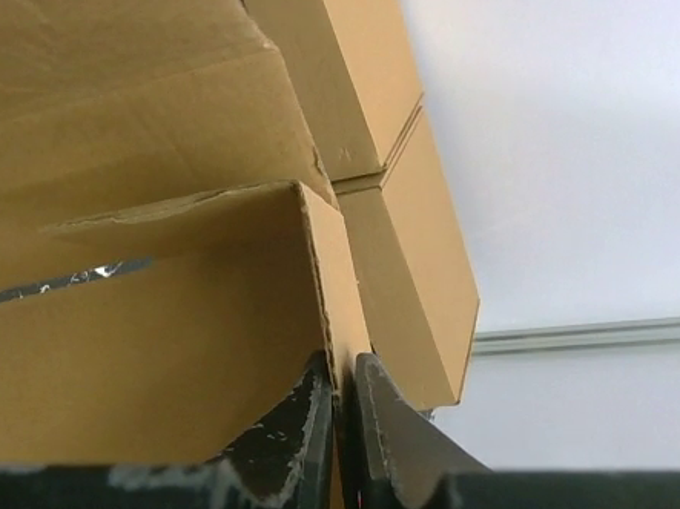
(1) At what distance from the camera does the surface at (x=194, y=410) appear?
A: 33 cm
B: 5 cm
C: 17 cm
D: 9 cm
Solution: C
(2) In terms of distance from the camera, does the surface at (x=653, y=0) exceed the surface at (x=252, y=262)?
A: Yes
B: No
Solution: A
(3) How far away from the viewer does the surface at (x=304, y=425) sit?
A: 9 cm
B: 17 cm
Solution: A
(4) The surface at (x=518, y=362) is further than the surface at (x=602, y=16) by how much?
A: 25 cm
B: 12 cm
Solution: A
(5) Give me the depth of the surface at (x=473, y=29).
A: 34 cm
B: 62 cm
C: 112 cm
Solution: B
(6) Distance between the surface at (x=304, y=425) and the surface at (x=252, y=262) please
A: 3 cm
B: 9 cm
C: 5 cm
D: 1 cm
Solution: B
